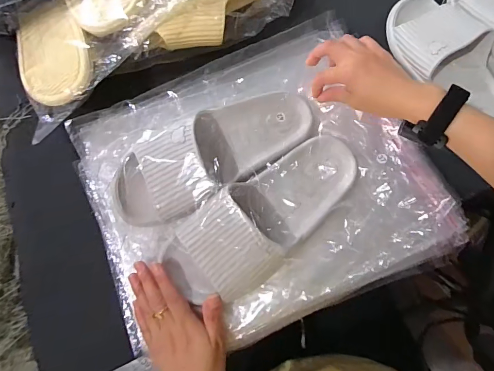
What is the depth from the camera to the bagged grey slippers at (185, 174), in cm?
43.2
